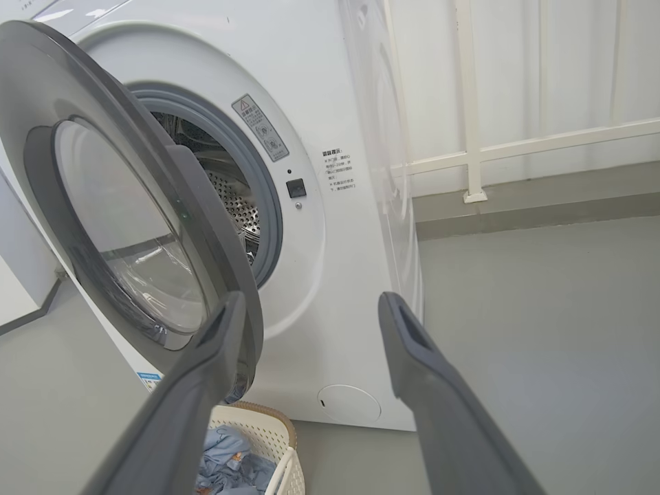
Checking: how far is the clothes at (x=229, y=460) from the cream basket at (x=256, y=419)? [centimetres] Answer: Approximately 6.8 cm
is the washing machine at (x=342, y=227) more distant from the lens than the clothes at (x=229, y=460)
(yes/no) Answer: No
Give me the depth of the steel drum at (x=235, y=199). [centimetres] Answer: Approximately 45.1 cm
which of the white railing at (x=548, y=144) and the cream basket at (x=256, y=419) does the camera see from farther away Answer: The white railing
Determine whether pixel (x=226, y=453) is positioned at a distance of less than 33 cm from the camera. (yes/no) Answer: No
